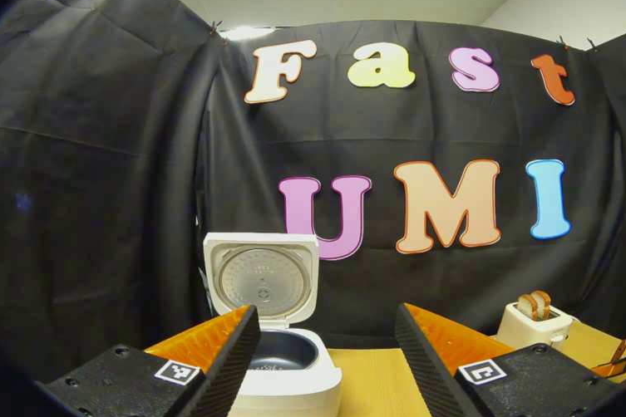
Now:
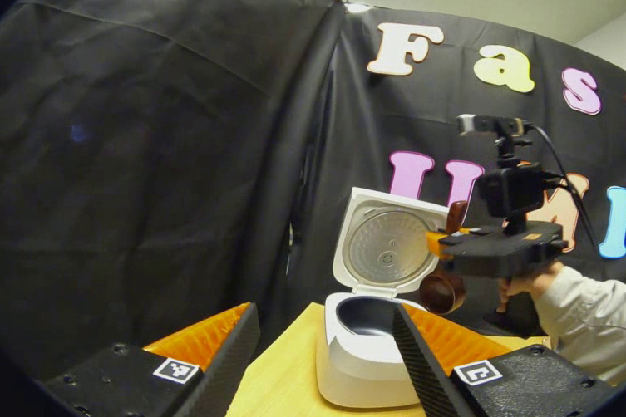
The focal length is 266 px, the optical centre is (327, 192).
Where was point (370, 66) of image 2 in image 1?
[247, 96]
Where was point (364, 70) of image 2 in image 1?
[243, 101]
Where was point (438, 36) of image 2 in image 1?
[311, 49]
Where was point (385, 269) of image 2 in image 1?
[265, 303]
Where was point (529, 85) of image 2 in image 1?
[410, 78]
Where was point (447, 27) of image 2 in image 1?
[320, 38]
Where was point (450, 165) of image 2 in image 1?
[335, 183]
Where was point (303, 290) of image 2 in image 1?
hidden
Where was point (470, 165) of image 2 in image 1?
[356, 179]
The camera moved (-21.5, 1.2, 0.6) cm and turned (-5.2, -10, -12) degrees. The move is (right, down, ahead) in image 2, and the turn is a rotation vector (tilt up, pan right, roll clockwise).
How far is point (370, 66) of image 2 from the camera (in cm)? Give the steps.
In image 1: (247, 96)
Lens distortion: too large to triangulate
Depth by eye ~ 93.5 cm
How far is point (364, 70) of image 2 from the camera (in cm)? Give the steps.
In image 1: (243, 101)
Lens distortion: too large to triangulate
Depth by eye ~ 94.2 cm
